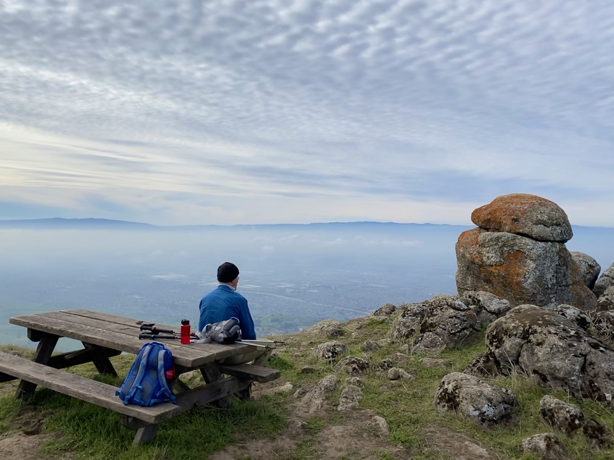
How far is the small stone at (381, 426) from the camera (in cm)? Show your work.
Edge pixels: (373, 416), (388, 434)
Physical size ≈ 33.1 cm
Size in the image = √((388 - 373)² + (434 - 416)²) = 23 px
Focal length ≈ 420 px
Distance = focal length · physical size / size in the image = 420 · 33.1 / 23 = 604.4 cm
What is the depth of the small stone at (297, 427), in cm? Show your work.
Edge pixels: (286, 426), (307, 426)
Physical size ≈ 29.4 cm
Size in the image = 307 - 286 = 21 px
Distance = focal length · physical size / size in the image = 420 · 29.4 / 21 = 588.0 cm
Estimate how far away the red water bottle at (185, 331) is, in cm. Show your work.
Edge pixels: (186, 319), (184, 344)
Physical size ≈ 35.4 cm
Size in the image = √((186 - 184)² + (344 - 319)²) = 25 px
Distance = focal length · physical size / size in the image = 420 · 35.4 / 25 = 594.7 cm
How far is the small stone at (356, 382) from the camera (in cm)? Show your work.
Edge pixels: (346, 379), (364, 384)
Physical size ≈ 33.6 cm
Size in the image = √((364 - 346)² + (384 - 379)²) = 19 px
Distance = focal length · physical size / size in the image = 420 · 33.6 / 19 = 742.7 cm
